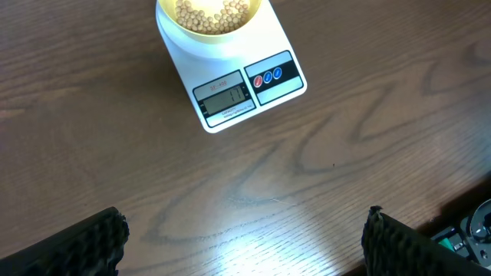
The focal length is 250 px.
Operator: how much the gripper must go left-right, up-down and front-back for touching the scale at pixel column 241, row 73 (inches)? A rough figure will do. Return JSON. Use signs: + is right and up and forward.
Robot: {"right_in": 0, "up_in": 0, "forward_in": 10}
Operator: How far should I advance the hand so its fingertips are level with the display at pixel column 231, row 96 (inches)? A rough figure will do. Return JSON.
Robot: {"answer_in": 10}
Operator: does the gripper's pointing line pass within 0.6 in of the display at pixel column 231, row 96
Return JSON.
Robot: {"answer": false}
